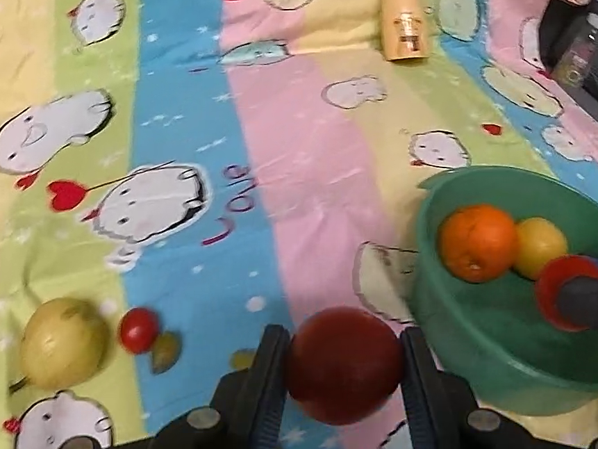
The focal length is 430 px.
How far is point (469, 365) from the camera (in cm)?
23.5
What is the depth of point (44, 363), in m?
0.207
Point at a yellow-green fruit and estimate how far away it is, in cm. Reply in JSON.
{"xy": [64, 343], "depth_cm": 21.4}
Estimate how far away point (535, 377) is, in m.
0.199
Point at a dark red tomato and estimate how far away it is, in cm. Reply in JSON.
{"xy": [346, 355], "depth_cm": 10.3}
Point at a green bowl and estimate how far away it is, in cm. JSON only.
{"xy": [519, 368], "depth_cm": 20.1}
